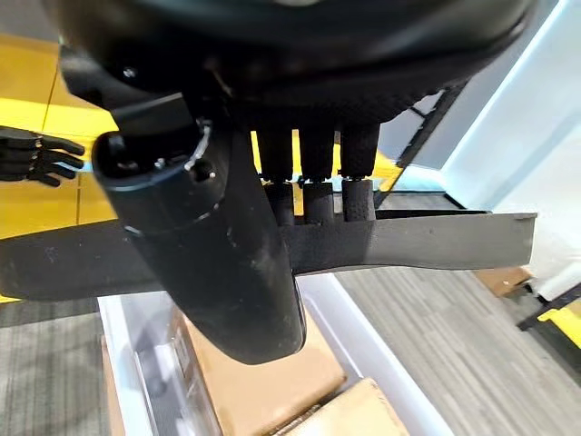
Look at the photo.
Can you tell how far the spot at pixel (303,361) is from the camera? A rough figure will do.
54 cm

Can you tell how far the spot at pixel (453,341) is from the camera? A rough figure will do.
127 cm

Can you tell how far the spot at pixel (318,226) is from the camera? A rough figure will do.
11 cm

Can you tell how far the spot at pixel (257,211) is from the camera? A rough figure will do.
7 cm

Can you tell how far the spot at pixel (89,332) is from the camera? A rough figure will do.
78 cm

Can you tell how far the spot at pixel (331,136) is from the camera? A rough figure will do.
11 cm

